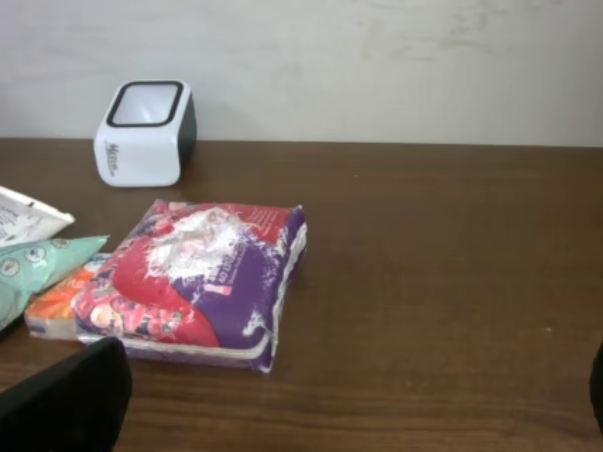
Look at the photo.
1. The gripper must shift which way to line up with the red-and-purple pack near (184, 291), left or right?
left
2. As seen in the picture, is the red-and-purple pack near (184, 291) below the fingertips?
no
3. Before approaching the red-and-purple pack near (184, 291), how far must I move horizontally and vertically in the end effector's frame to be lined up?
left by 0.104 m, down by 0.096 m
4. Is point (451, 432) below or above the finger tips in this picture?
below
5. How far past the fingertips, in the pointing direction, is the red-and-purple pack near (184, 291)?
0.155 m
